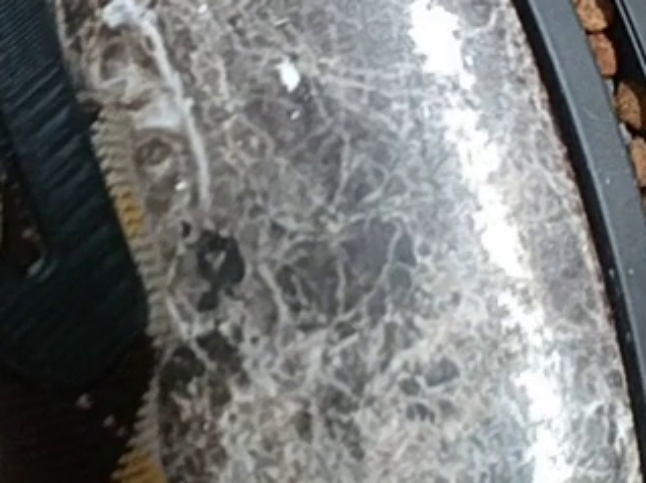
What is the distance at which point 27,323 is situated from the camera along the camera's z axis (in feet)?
0.257

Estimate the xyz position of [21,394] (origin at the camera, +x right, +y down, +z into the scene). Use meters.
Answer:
(-0.040, 0.021, 0.085)

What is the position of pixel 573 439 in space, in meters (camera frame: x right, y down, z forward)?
(0.043, 0.032, 0.109)

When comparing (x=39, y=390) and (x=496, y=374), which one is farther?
(x=496, y=374)

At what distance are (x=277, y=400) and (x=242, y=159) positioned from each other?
0.039 metres

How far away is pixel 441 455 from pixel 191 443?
0.041 metres

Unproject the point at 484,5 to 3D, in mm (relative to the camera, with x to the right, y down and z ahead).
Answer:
(29, -40, 115)

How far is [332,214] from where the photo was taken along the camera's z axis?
112 mm

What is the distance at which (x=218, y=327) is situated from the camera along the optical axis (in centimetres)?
11.0

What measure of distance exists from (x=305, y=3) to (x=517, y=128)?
41mm

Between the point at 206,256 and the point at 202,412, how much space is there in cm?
2.5

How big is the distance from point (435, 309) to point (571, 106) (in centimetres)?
4.2

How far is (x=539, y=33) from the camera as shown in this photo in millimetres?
114

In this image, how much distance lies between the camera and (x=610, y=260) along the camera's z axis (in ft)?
0.366

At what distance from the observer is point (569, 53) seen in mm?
114

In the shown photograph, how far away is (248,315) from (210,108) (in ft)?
0.113

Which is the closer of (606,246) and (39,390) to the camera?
(39,390)

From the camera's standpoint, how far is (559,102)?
113 millimetres

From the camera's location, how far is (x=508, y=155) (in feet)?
0.370

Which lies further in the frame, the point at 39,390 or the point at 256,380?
the point at 256,380

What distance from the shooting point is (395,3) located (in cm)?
11.4
